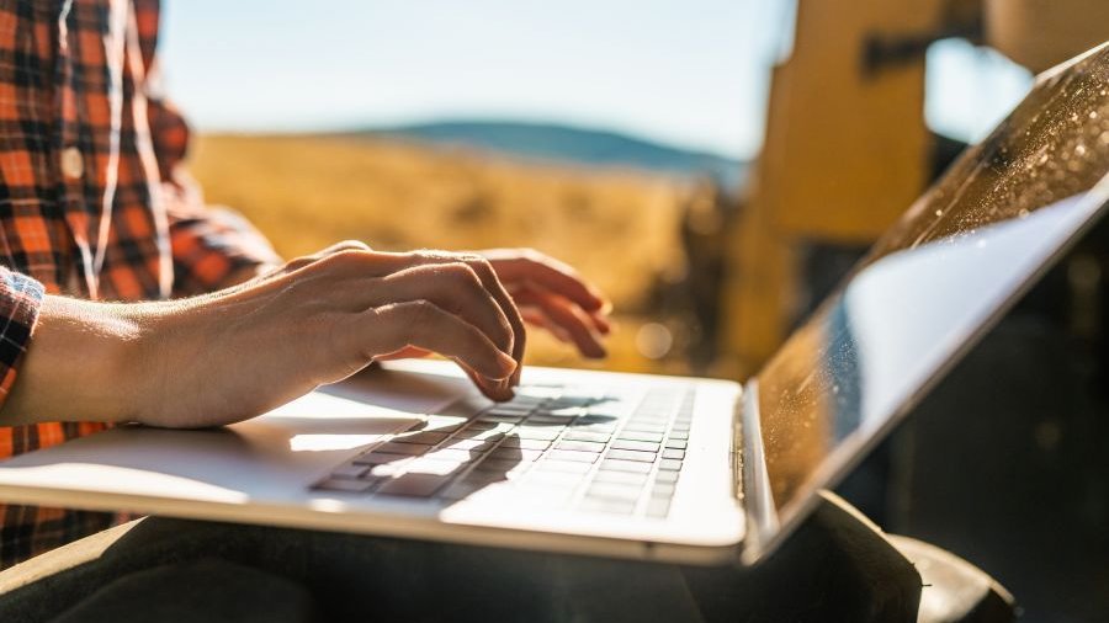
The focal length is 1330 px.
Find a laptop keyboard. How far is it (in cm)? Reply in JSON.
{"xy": [539, 452], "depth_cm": 71.1}
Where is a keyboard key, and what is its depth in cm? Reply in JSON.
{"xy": [414, 485], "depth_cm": 63.6}
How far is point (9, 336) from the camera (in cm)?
71.3
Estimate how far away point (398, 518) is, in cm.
59.8
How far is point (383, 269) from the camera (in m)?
0.73
